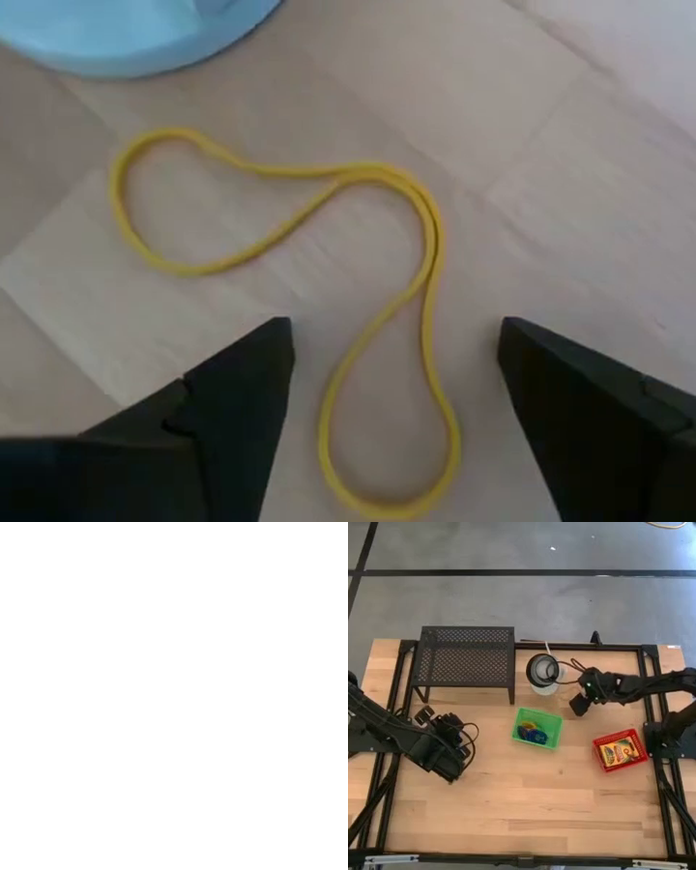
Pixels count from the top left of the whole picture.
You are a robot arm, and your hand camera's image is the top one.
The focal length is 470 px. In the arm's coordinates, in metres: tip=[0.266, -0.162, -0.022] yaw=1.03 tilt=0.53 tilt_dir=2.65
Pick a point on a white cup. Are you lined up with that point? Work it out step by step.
White cup: at (116, 30)
Where the gripper would land: (403, 338)
Gap right in the picture ≈ -0.066 m
Gap up in the picture ≈ 0.070 m
Picture right, in the arm's axes = (cos(yaw), sin(yaw)) = (cos(1.03), sin(1.03)) = (0.515, 0.857)
Picture up, in the arm's axes = (-sin(yaw), cos(yaw)) = (-0.857, 0.515)
Move = gap right · picture right + gap up · picture up = -0.066 · (0.515, 0.857) + 0.070 · (-0.857, 0.515) = (-0.094, -0.021) m
Target = tip + move = (0.266, -0.162) + (-0.094, -0.021) = (0.172, -0.183) m
Length of the move = √((-0.094)² + (-0.021)²) = 0.096 m
Lined up (within 0.02 m)? 0.096 ≥ 0.02, so no
